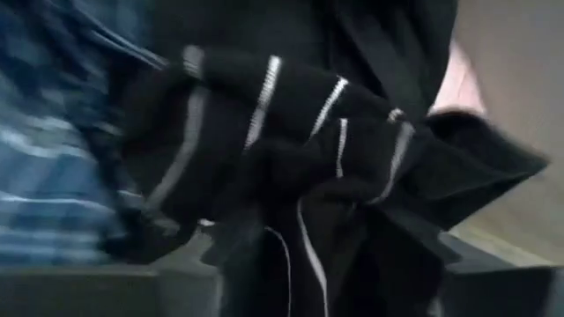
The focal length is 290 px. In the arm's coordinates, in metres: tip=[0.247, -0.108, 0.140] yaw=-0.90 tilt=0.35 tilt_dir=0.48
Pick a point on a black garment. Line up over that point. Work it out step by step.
Black garment: at (291, 167)
Spot straight below the gripper: (312, 207)
Offset right in the picture ≈ -0.010 m
Offset up in the picture ≈ 0.017 m
Picture right, in the arm's axes = (cos(yaw), sin(yaw)) = (cos(-0.90), sin(-0.90)) = (0.622, -0.783)
Picture up, in the arm's axes = (-sin(yaw), cos(yaw)) = (0.783, 0.622)
Move = offset right · picture right + offset up · picture up = -0.010 · (0.622, -0.783) + 0.017 · (0.783, 0.622) = (0.007, 0.018) m
Goal = tip + move = (0.247, -0.108) + (0.007, 0.018) = (0.254, -0.090) m
Distance to move = √(0.007² + 0.018²) = 0.019 m
Lined up already (within 0.02 m)? 0.019 < 0.02, so yes
